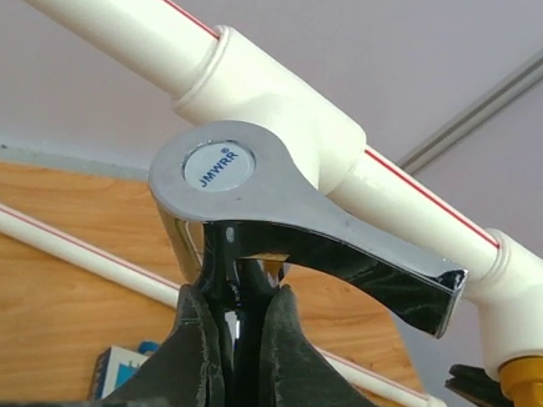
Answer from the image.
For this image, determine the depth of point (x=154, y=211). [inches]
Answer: 26.5 in, roughly.
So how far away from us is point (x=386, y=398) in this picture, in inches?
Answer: 29.3 in from the camera.
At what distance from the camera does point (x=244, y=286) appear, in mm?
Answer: 120 mm or so.
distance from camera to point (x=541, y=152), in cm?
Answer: That's 81.2 cm.
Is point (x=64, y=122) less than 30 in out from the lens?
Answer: yep
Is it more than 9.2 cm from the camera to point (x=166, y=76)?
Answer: yep
